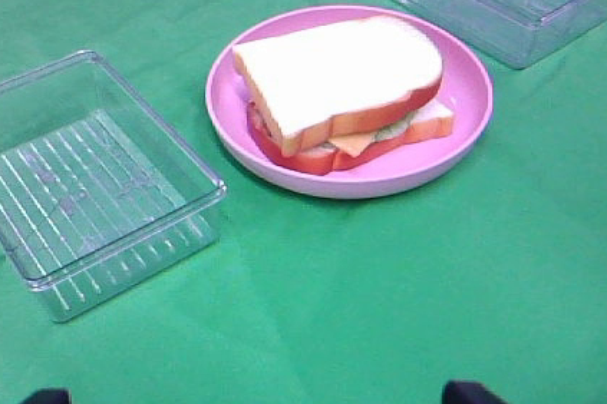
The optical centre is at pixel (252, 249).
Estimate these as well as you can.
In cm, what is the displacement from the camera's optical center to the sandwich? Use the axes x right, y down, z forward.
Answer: (6.2, -10.7, 48.7)
